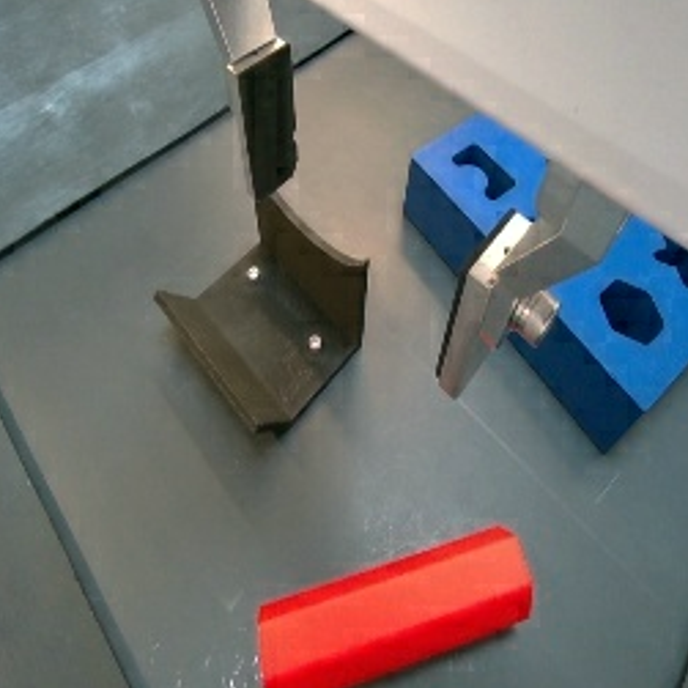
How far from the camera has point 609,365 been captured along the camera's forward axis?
28.4 cm

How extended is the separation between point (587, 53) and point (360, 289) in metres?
0.239

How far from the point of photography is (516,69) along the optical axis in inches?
2.68

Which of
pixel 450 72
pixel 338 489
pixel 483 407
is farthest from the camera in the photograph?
pixel 483 407

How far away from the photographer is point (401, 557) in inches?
10.86

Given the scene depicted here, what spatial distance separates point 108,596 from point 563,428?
32.2 centimetres

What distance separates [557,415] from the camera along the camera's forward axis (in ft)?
1.062

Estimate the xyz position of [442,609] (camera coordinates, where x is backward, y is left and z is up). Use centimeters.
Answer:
(-23.0, -5.3, -10.7)

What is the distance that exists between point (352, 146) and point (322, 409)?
0.239 metres

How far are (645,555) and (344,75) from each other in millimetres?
462

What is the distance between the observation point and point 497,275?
110 mm

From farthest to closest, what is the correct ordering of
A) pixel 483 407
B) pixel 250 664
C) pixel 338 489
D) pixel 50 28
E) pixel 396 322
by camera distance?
1. pixel 50 28
2. pixel 396 322
3. pixel 483 407
4. pixel 338 489
5. pixel 250 664

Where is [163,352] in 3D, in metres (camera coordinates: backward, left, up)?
(-0.338, 0.144, -0.005)

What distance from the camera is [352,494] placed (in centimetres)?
29.3

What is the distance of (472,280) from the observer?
0.116 meters

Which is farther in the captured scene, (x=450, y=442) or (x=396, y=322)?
(x=396, y=322)

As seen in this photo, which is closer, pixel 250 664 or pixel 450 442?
pixel 250 664

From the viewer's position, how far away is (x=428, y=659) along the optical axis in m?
0.252

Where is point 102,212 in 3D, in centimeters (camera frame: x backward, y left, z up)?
(-40.3, 23.2, 9.5)

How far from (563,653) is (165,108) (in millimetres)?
487

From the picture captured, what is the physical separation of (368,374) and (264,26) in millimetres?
221

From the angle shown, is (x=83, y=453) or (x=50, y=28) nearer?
(x=83, y=453)

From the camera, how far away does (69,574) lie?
255 millimetres
